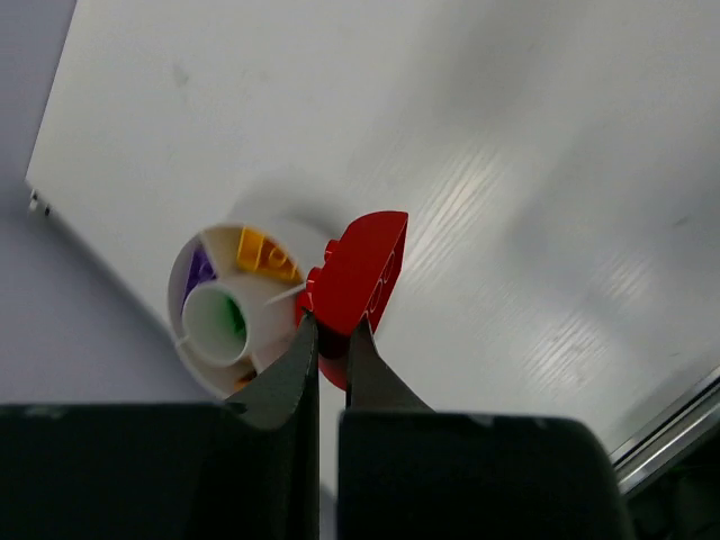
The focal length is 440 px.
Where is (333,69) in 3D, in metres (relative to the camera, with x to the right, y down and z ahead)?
(-0.021, -0.175, 0.376)

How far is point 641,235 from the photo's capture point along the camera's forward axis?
0.305 metres

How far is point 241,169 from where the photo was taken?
0.434 m

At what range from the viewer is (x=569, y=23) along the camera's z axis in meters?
0.299

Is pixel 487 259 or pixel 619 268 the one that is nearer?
pixel 619 268

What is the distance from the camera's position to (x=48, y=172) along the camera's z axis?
1.834 feet

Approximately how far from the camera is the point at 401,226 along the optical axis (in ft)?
0.537

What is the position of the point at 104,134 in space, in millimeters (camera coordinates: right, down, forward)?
(-295, -160, 505)

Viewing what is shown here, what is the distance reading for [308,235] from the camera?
1.138 feet

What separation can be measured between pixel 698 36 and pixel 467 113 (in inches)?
5.74

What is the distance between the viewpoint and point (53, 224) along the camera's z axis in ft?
1.956

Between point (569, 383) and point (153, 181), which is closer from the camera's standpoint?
point (569, 383)

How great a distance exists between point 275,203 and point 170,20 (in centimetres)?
21.5

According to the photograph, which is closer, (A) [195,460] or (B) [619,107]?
(A) [195,460]

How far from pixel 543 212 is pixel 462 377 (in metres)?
0.153

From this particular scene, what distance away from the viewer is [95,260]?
577 millimetres

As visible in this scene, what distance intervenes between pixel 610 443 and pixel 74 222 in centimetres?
63.1
